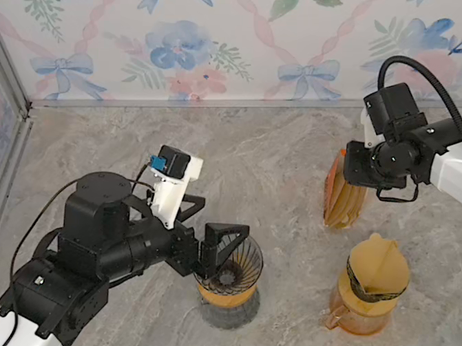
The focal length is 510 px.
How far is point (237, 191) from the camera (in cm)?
108.5
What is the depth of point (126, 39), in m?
1.149
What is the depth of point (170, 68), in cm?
121.2
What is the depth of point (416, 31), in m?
1.138
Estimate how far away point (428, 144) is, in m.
0.632
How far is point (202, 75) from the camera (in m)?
1.233
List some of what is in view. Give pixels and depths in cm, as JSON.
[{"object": "orange glass carafe", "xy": [354, 324], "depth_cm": 89.4}, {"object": "clear grey glass pitcher", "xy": [237, 316], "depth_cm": 86.1}, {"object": "left wooden dripper ring", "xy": [233, 300], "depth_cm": 81.5}]
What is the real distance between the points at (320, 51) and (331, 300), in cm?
56.3
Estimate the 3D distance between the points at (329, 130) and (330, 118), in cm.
4.2
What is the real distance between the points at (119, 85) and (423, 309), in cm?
83.1
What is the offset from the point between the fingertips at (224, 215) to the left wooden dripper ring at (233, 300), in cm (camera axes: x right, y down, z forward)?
1.1, 14.8, 11.8
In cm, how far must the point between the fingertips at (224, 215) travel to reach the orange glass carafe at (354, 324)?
36.4
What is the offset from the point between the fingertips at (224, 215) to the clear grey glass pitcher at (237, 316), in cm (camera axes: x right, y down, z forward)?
1.6, 18.8, 16.5
